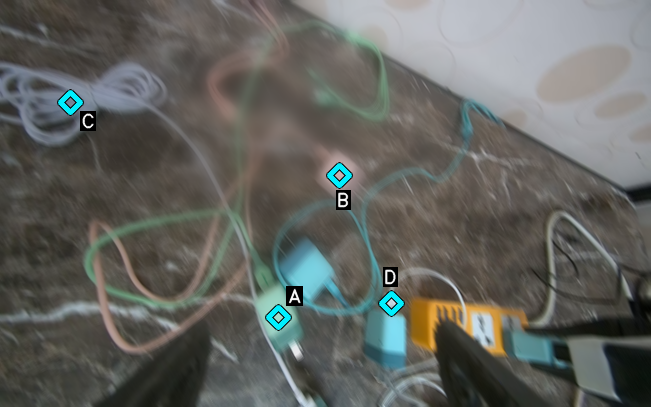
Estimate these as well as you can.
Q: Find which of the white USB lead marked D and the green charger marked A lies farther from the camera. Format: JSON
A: {"value": "white USB lead"}
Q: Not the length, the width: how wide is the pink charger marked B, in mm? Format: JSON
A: {"value_mm": 45}
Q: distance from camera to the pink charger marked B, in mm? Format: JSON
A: {"value_mm": 260}
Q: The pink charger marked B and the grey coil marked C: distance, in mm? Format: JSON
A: {"value_mm": 257}
